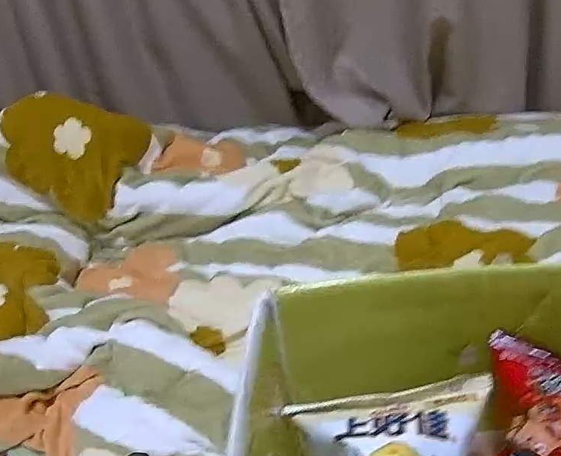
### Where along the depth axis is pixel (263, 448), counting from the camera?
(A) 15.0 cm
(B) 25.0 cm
(B)

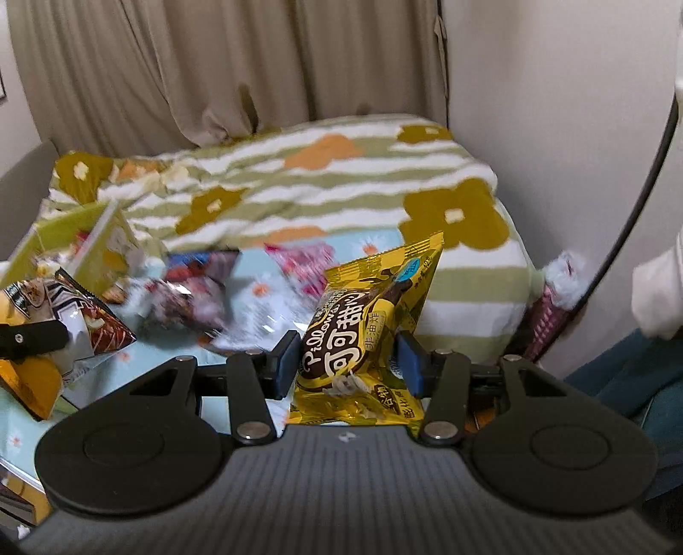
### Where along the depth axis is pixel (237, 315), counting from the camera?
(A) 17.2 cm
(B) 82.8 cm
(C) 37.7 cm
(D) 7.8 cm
(C)

